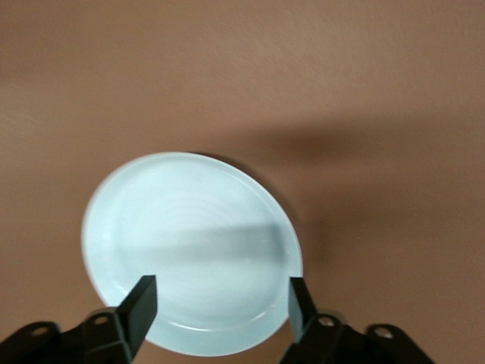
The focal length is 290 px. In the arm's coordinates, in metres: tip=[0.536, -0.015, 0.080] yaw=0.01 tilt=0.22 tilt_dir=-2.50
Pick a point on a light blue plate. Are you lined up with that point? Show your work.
Light blue plate: at (183, 218)
Where the gripper would land: (247, 232)
Offset right in the image ≈ -0.056 m
Offset up in the image ≈ 0.009 m
Image right, in the arm's axes = (cos(yaw), sin(yaw)) = (cos(0.01), sin(0.01)) = (1.000, 0.010)
Image up, in the arm's axes = (-sin(yaw), cos(yaw)) = (-0.010, 1.000)
Move = offset right * image right + offset up * image up = -0.056 * (1.000, 0.010) + 0.009 * (-0.010, 1.000) = (-0.056, 0.008) m
Goal = tip + move = (0.536, -0.015) + (-0.056, 0.008) = (0.480, -0.007) m
Distance to move = sqrt((-0.056)^2 + 0.008^2) = 0.057 m
Lined up (within 0.02 m)? 0.057 >= 0.02, so no
